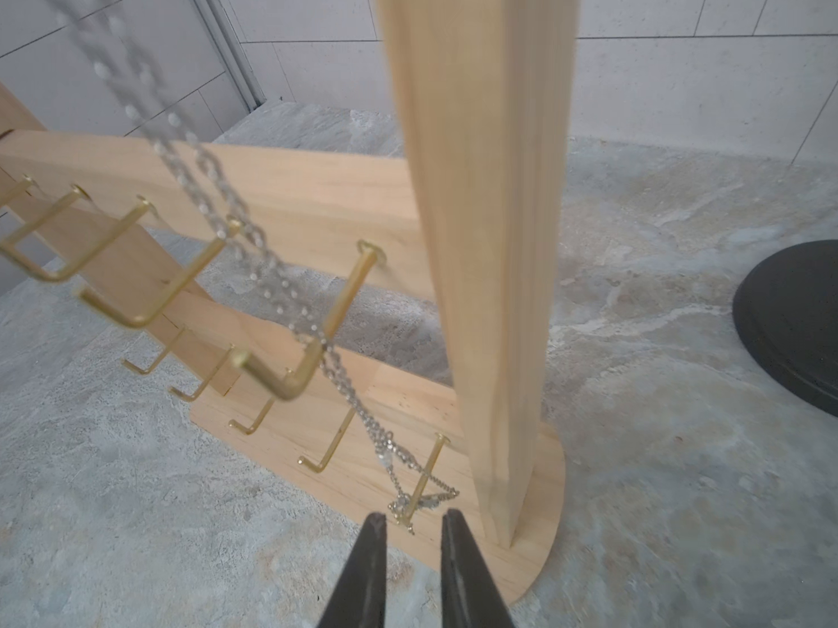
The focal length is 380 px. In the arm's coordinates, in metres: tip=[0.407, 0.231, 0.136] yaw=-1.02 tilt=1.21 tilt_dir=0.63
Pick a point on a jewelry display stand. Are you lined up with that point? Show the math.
Jewelry display stand: pixel (477, 247)
Where the gripper would land if lowered straight down: (467, 601)
Offset right in the picture ≈ 0.024 m
Offset up in the picture ≈ 0.012 m
Picture right, in the arm's axes = (cos(yaw), sin(yaw)) = (cos(-1.02), sin(-1.02)) = (0.523, -0.852)
Picture up, in the arm's axes = (-sin(yaw), cos(yaw)) = (0.852, 0.523)
Move = offset right × picture right + offset up × picture up = 0.024 × (0.523, -0.852) + 0.012 × (0.852, 0.523) = (0.023, -0.014) m
New position = tip + move = (0.407, 0.231) + (0.023, -0.014) = (0.430, 0.217) m
Distance to move = √(0.023² + (-0.014)²) = 0.027 m
Lined up (within 0.02 m)? 0.027 ≥ 0.02, so no
